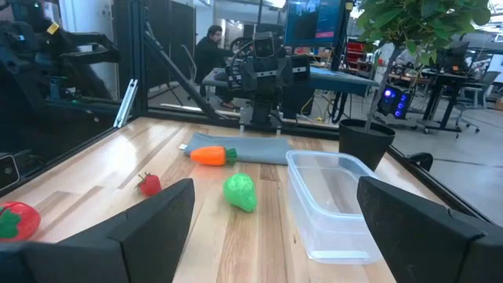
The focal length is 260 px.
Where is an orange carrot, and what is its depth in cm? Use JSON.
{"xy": [210, 156], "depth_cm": 50.5}
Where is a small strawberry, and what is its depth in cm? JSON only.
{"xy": [149, 185], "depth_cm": 38.9}
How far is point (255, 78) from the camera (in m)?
0.558
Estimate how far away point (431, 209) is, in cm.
7.3
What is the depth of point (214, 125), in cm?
76.0
